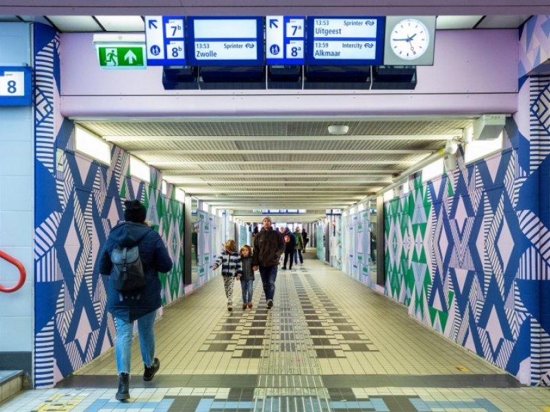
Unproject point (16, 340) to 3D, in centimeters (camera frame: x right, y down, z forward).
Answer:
(-230, 120, 472)

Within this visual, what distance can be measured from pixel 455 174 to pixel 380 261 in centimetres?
640

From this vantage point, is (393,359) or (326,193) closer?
(393,359)

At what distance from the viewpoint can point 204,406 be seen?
423 centimetres

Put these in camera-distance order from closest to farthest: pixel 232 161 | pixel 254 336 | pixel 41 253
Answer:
pixel 41 253
pixel 254 336
pixel 232 161

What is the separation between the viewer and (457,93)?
5059 mm

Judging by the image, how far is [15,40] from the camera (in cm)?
477

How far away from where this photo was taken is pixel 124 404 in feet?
13.9

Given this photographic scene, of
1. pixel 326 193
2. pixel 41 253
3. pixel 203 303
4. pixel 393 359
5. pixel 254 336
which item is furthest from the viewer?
pixel 326 193

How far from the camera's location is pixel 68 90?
5.07 meters

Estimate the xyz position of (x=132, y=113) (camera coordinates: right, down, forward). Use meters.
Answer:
(-1.38, -0.90, 5.14)

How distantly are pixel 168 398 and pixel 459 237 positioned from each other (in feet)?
12.9

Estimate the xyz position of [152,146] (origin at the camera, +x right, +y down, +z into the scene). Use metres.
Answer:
(-1.66, -0.80, 7.16)

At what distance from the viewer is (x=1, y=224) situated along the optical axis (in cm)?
478

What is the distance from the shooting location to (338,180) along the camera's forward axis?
11.8 metres

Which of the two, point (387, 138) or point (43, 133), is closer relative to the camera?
point (43, 133)

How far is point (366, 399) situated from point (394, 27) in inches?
118

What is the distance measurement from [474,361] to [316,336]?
7.18 ft

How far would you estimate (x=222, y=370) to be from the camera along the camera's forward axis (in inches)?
211

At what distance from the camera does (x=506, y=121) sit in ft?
17.1

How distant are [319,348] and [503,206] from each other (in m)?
2.72

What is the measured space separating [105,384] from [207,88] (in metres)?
2.81

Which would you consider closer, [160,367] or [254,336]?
[160,367]
